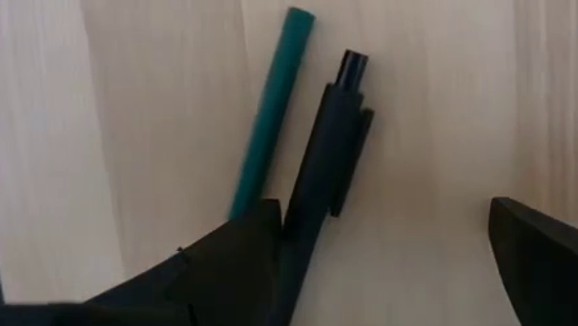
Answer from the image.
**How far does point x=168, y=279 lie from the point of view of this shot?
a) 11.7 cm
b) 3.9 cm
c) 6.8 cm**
c)

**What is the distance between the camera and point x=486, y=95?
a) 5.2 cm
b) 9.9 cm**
b)

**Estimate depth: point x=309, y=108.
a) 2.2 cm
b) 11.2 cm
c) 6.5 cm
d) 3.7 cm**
b)

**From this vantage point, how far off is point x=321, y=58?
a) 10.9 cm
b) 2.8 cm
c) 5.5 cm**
a)

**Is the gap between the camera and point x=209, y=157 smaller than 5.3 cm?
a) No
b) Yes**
a)

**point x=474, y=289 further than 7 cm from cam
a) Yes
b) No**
a)

